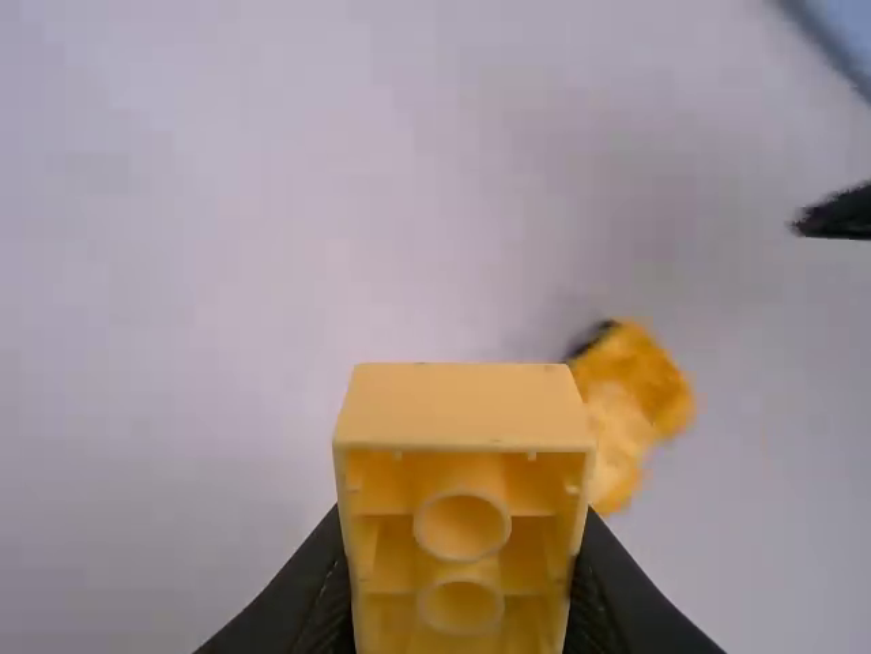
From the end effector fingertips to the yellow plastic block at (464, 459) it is 3.4 cm.
